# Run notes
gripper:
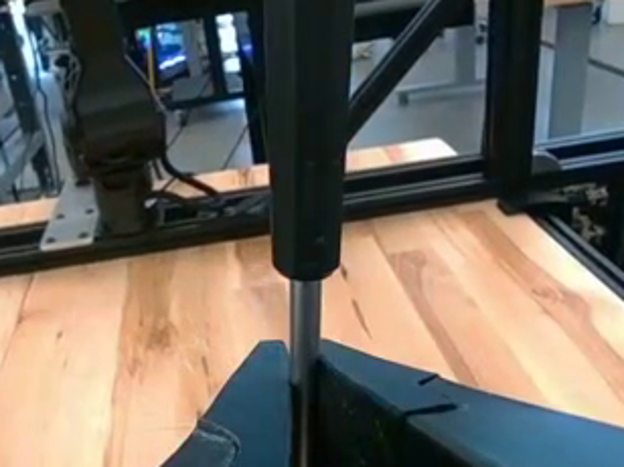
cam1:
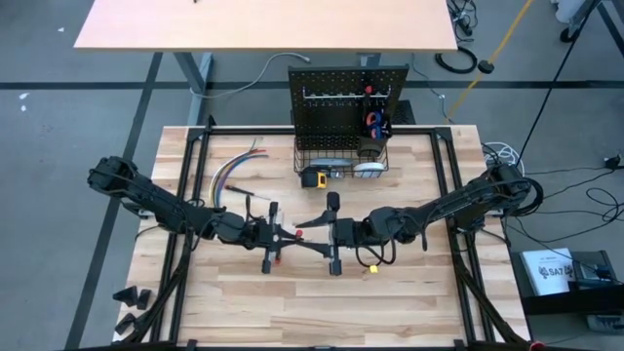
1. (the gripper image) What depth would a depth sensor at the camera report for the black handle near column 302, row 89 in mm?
79 mm
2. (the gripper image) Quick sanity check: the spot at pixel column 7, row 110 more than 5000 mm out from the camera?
no
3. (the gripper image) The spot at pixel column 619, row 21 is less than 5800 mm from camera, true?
yes
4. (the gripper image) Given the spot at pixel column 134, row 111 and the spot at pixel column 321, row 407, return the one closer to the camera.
the spot at pixel column 321, row 407
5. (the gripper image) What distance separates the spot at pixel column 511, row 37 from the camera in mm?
576 mm
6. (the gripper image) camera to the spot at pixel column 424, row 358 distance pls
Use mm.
439 mm
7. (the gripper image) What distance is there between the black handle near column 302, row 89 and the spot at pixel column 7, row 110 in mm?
2342 mm
